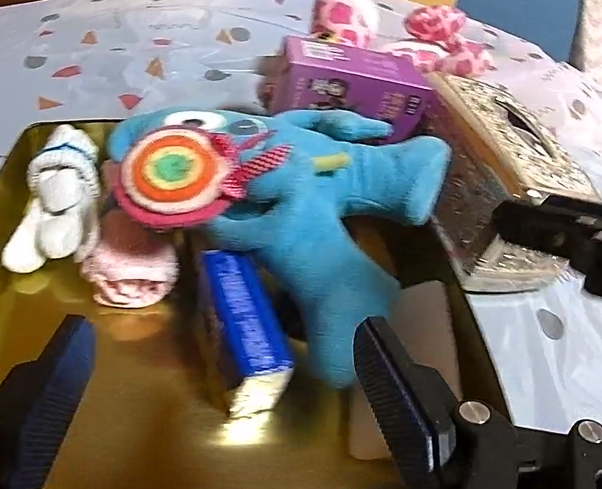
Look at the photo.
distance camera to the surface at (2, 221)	9.3 inches
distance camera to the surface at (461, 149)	12.0 inches
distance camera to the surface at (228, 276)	8.3 inches
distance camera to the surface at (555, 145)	12.3 inches
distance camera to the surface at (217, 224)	8.5 inches
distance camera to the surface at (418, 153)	10.0 inches
